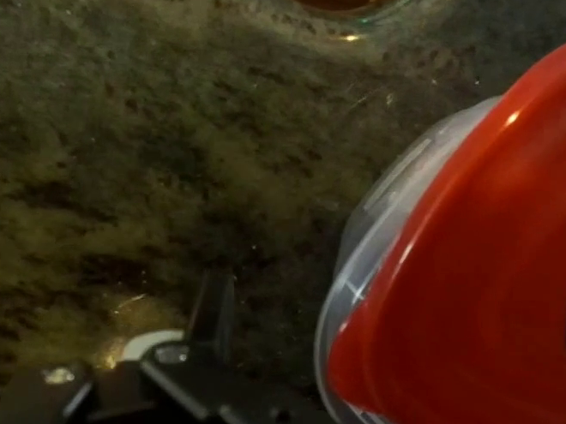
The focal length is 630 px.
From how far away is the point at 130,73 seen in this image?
249 mm

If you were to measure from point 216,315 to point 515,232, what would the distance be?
11.6 cm

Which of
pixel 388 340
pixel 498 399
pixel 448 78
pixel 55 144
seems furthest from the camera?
pixel 448 78

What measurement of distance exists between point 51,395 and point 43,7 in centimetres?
17.8

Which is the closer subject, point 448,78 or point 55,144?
point 55,144

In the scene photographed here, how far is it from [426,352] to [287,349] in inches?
4.43

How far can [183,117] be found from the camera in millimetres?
260

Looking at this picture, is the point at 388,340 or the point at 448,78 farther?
the point at 448,78

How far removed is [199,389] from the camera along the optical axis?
102mm

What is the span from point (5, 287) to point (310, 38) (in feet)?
0.548

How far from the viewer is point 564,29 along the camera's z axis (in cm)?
28.1

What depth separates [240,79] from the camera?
0.259 meters

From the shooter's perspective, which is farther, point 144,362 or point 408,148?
point 408,148

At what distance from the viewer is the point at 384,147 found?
283 mm

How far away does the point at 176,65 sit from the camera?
252 mm

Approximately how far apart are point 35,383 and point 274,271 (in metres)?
0.194

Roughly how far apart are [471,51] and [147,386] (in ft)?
0.727

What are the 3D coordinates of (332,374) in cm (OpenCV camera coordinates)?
(1.6, 5.4, 20.7)

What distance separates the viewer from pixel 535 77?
0.612 feet

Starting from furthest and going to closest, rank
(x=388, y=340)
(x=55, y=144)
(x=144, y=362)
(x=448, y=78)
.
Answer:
(x=448, y=78) > (x=55, y=144) > (x=388, y=340) > (x=144, y=362)

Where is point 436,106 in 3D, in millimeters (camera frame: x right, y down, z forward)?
(68, -47, 281)

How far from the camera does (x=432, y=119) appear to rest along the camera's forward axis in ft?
0.928

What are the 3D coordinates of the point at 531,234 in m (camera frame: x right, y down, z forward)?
(0.081, 0.007, 0.206)
